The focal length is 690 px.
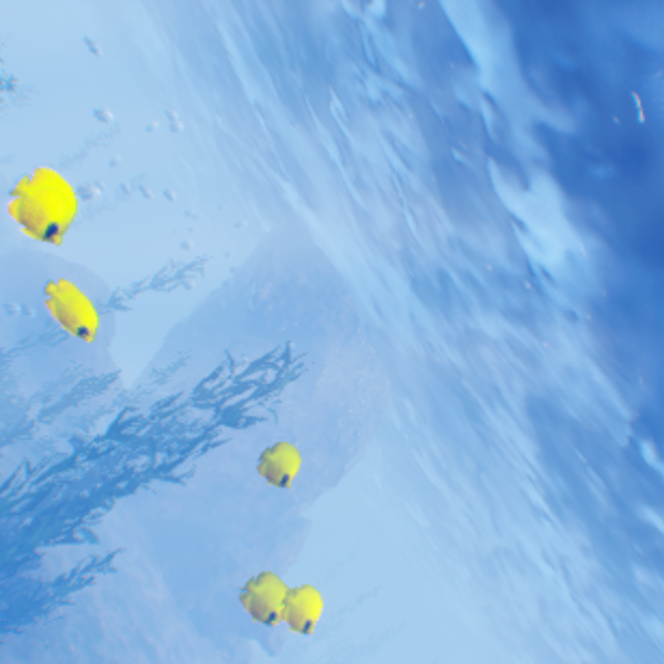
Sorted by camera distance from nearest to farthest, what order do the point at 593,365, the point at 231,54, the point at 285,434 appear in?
the point at 593,365, the point at 231,54, the point at 285,434

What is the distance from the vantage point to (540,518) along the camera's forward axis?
2338 cm

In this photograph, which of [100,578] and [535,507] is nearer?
[100,578]

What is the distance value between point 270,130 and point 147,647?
757 inches

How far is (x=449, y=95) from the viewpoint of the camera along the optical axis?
14.1m

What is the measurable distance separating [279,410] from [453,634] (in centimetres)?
5392

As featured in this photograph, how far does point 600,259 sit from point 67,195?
30.9 feet

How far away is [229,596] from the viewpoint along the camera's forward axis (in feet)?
91.1

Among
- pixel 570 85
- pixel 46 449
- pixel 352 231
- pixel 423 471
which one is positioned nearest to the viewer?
pixel 570 85

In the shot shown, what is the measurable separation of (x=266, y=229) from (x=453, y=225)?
24.9 metres

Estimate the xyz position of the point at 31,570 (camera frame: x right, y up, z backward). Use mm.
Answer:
(-7348, -5938, -17212)

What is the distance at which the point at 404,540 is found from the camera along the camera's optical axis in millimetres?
65096

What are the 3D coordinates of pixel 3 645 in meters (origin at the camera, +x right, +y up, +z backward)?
(-6.93, -6.72, -14.77)

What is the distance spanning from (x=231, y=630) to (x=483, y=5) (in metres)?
24.3

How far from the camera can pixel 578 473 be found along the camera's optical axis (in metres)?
18.2

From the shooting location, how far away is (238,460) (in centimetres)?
2994

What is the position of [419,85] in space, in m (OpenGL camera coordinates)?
(1.93, 5.22, -15.04)

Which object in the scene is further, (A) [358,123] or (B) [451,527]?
(B) [451,527]

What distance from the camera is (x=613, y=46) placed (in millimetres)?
9451

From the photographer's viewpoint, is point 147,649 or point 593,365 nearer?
point 593,365

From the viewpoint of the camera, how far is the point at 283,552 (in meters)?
32.0

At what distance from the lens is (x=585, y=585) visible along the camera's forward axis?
2279cm

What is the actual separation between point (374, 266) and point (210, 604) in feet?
48.8
